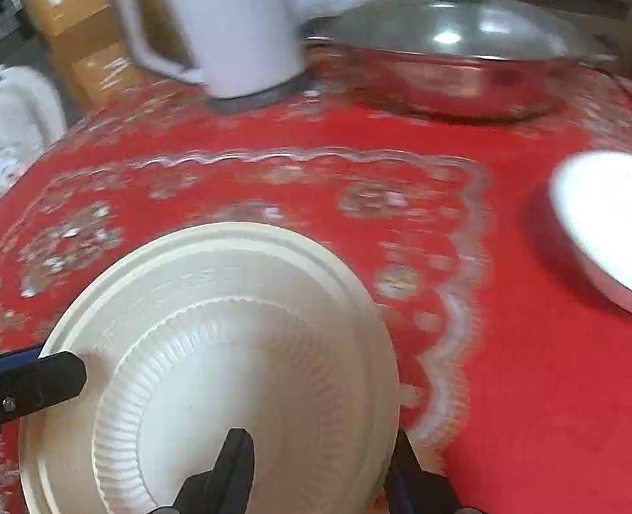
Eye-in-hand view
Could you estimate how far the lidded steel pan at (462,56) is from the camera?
267 mm.

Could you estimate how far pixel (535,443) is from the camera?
156 mm.

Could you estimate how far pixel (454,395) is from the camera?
183 mm.

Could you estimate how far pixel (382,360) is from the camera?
116 mm.

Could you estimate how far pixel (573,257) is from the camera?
224 mm.

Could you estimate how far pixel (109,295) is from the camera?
163 mm.

